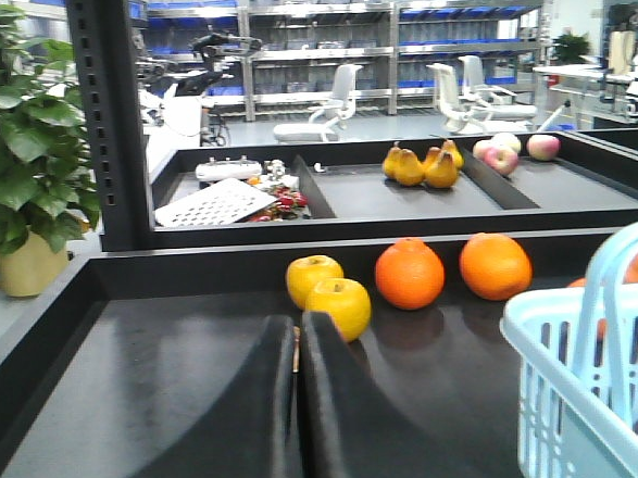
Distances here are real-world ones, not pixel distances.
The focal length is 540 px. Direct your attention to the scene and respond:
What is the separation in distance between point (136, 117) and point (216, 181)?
57.2cm

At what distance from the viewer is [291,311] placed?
751 mm

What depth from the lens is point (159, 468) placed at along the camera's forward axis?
6.6cm

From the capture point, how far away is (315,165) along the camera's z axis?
150.5 cm

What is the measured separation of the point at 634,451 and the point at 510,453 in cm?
22.2

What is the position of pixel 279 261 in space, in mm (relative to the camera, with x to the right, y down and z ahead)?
(-58, 33, 798)

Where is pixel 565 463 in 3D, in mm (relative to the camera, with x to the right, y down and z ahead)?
(166, 151, 381)

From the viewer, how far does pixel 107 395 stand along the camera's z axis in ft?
1.87

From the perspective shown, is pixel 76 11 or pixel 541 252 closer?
pixel 76 11

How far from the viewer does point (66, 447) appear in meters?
0.50

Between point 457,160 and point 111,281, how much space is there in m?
0.95

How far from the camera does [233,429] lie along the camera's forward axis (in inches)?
2.98

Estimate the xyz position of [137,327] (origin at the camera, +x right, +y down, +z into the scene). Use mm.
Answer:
(-238, 116, 707)

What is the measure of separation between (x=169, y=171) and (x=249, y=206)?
0.38 meters

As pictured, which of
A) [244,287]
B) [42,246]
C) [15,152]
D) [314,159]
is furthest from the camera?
[42,246]

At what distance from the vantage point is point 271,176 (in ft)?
4.31

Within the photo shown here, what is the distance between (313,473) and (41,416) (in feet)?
1.76

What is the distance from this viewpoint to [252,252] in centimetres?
78.8

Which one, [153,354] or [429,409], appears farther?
[153,354]

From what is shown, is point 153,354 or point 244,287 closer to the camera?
point 153,354

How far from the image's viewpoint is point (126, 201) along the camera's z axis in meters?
0.77

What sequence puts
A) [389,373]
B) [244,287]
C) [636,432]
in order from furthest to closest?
[244,287], [389,373], [636,432]

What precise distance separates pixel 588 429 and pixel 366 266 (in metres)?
0.49
